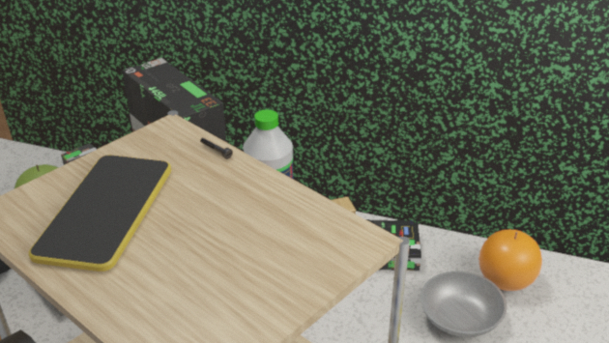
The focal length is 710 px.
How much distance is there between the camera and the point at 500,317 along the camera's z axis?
0.825m

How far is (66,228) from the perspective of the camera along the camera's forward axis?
2.061 ft

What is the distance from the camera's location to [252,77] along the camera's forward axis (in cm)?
133.5

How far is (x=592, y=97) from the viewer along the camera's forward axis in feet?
3.714

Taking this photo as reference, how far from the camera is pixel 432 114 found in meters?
1.250

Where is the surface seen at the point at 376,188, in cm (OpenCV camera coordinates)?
(14.1, 3.4, 138.5)

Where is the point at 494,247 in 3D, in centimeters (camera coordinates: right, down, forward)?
(23.5, 9.4, 86.2)

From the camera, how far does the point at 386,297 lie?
884mm

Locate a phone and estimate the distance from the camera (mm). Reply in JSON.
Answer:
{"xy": [101, 214], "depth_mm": 644}

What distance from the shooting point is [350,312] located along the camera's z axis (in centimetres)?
86.4

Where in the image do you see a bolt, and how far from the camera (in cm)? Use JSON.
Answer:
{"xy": [222, 151], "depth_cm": 72.1}

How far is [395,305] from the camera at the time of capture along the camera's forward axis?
0.663 metres
